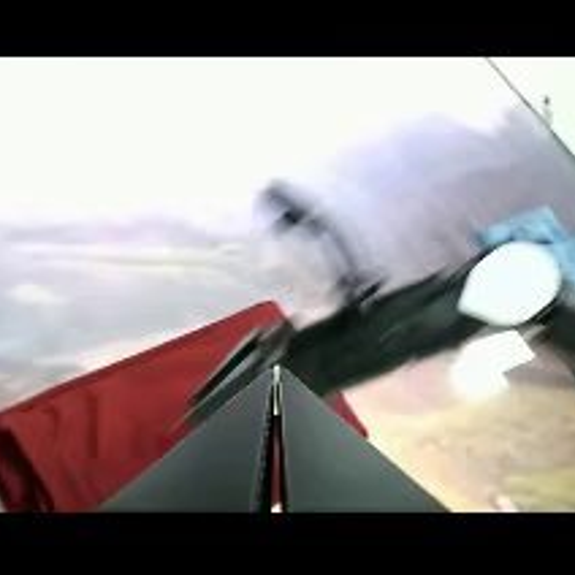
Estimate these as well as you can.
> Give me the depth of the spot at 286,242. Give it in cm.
Approximately 78.7 centimeters.
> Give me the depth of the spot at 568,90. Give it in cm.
Approximately 121.1 centimeters.
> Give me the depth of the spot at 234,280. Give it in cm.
Approximately 73.0 centimeters.
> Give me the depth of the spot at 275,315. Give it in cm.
Approximately 71.9 centimeters.
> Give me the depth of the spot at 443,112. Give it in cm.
Approximately 105.7 centimeters.
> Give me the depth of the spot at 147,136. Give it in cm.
Approximately 80.9 centimeters.
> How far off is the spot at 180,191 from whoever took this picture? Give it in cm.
Around 77.6 centimeters.
